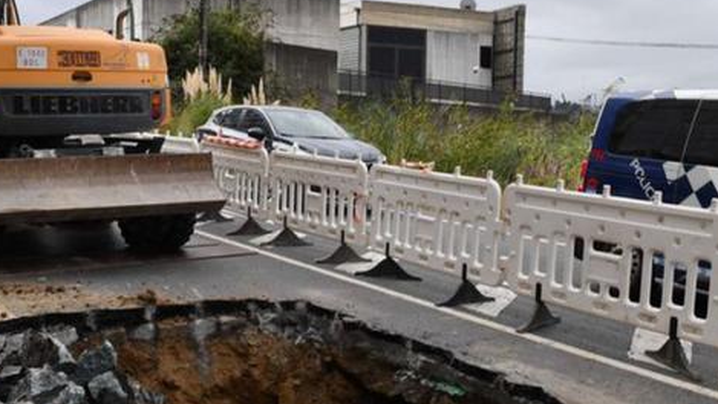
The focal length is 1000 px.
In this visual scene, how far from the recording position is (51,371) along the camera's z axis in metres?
6.36

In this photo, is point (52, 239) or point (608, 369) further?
point (52, 239)

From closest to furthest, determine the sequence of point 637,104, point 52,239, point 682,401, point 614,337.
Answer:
point 682,401 < point 614,337 < point 637,104 < point 52,239

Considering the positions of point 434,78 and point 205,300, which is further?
point 434,78

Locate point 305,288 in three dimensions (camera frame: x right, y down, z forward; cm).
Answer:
(-49, 78, 905)

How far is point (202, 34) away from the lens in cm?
3014

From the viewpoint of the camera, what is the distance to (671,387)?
6566 millimetres

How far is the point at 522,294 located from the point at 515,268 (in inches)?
11.7

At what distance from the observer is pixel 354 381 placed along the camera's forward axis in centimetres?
749

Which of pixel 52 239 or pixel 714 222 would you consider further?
pixel 52 239

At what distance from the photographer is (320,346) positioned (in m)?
7.82

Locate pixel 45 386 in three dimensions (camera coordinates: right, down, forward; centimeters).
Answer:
(-196, 115, 609)

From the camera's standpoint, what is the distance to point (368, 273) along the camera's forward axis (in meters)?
9.90

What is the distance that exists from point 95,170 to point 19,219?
1032 mm

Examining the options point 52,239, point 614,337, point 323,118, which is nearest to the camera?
point 614,337

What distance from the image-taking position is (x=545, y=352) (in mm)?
7248

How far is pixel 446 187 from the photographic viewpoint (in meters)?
9.15

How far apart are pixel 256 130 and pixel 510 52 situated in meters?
30.3

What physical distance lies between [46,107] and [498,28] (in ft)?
125

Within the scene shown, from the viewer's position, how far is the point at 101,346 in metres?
6.81

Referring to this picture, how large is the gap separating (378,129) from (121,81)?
9.06 m

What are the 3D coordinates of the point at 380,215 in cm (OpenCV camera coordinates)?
(21, 13, 1010)

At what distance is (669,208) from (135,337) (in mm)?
3975
